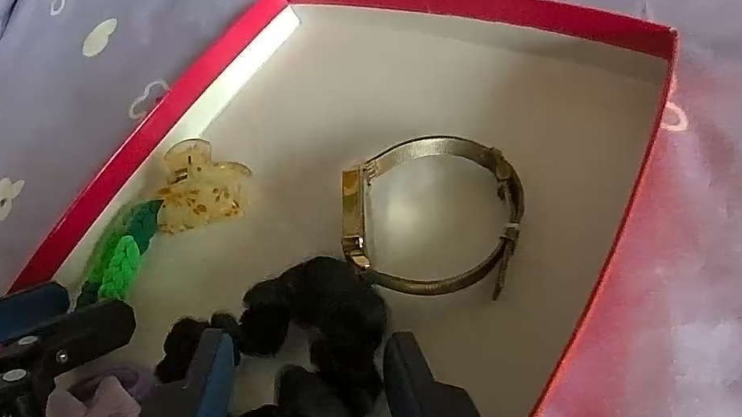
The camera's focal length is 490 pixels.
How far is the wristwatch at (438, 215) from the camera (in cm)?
15.7
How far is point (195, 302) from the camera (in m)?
0.190
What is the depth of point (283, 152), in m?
0.217
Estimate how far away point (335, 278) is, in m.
0.147
